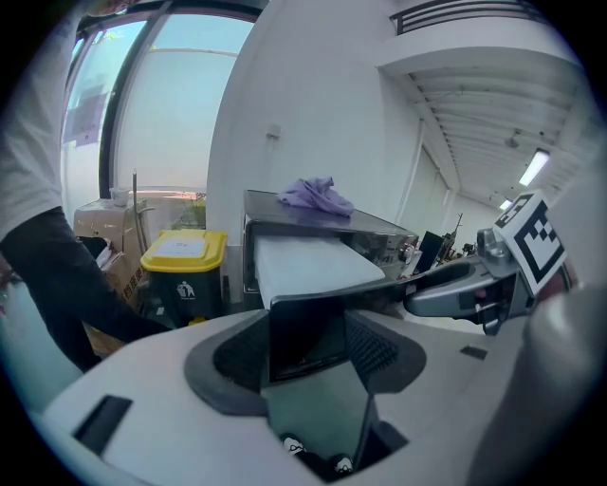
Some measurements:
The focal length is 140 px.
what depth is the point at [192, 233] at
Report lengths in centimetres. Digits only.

66.5

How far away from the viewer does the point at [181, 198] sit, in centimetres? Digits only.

91.3

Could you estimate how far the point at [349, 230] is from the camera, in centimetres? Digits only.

27.5

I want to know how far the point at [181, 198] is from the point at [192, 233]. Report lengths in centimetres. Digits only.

54.3

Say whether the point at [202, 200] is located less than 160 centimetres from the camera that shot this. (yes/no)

yes

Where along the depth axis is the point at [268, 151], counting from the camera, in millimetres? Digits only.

824

